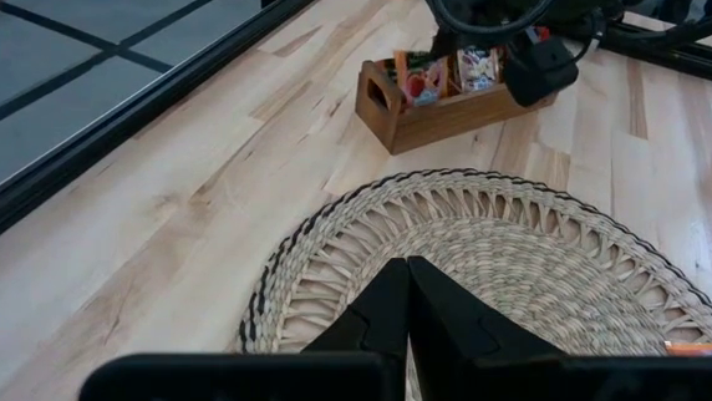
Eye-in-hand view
**Is the gap between the camera and the mat at (519, 253) smaller than 160mm? (Y/N)**
N

**how far is the spot at pixel (113, 55) from the mat at (519, 253) in real life
Give it in millimetres. Use a full sentence.**
In the real scene, the mat at (519, 253) and the spot at pixel (113, 55) are separated by 2153mm, point to point.

**How much greater is the camera distance to the spot at pixel (113, 55) than to the spot at pixel (18, 350) (millimetres)? Use a full sentence.**
Measured from the camera, the spot at pixel (113, 55) sits behind the spot at pixel (18, 350) by 1666mm.

**Let me know the depth of the spot at pixel (387, 169). Give it in millimetres. Use a full sentence.**
Judging by eye, the spot at pixel (387, 169) is 389mm from the camera.

**Camera-wise, the spot at pixel (695, 133) or the spot at pixel (517, 0), which is closer? Use a full sentence.**
Looking at the spot at pixel (695, 133) and the spot at pixel (517, 0), the camera sits closer to the spot at pixel (517, 0).

**Depth-wise, the spot at pixel (8, 242) or the spot at pixel (141, 56): which comes first? Use a full sentence.**
Of the spot at pixel (8, 242) and the spot at pixel (141, 56), the shallower in depth is the spot at pixel (8, 242).

**In three-dimensional space, how far apart are the spot at pixel (18, 350) and the spot at pixel (695, 133) (millimetres)? Use a full sentence.**
The real-world distance between the spot at pixel (18, 350) and the spot at pixel (695, 133) is approximately 694mm.

